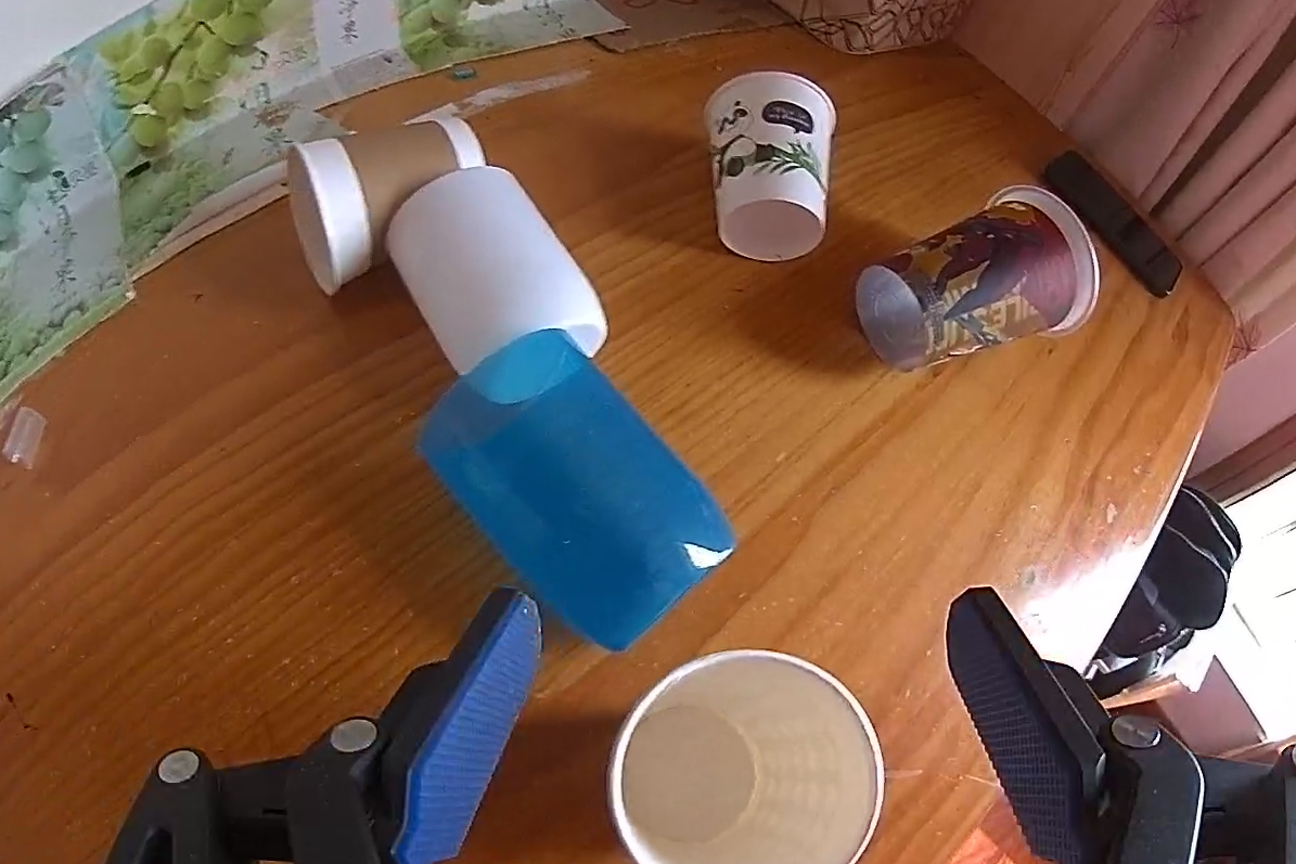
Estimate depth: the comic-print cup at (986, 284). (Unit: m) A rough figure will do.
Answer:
0.30
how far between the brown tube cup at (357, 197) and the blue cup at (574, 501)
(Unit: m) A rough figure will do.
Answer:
0.16
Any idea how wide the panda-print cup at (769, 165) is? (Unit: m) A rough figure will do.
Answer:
0.06
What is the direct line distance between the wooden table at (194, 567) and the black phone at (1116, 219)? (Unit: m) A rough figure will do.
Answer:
0.65
